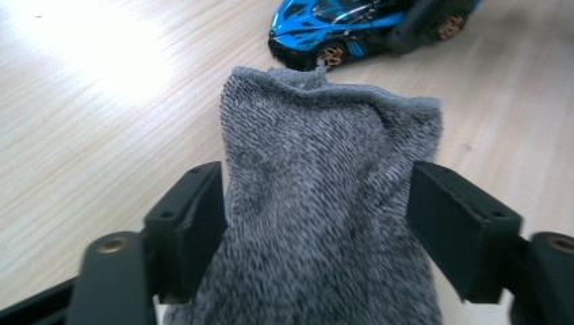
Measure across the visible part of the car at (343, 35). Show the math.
Real size ~ 13.8 cm
Edge pixels: (268, 35), (454, 35)
Apparent size = 454 - 268 = 186 px
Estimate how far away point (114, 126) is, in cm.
17.7
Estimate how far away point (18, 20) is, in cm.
22.7
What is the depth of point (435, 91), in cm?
19.6
